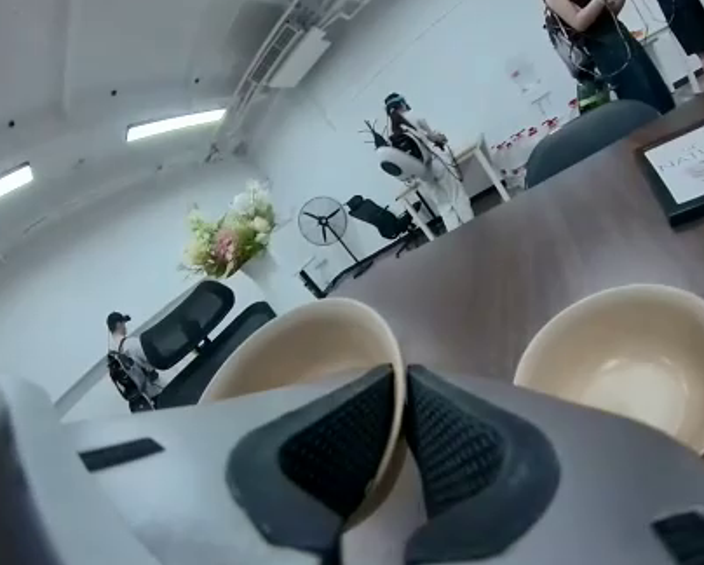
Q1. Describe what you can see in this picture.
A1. A gripper is pinching the rim of a cream bowl at a brown table with another bowl on it, in a white room with people, chairs, a fan and flowers in the background.

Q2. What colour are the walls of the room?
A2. White

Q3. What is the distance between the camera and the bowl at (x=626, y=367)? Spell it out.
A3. Eleven centimetres.

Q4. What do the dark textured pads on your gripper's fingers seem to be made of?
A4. They look like they are made of rubber or a similar soft plastic.

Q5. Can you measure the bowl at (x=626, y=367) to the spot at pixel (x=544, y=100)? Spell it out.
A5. Three hundred one centimetres.

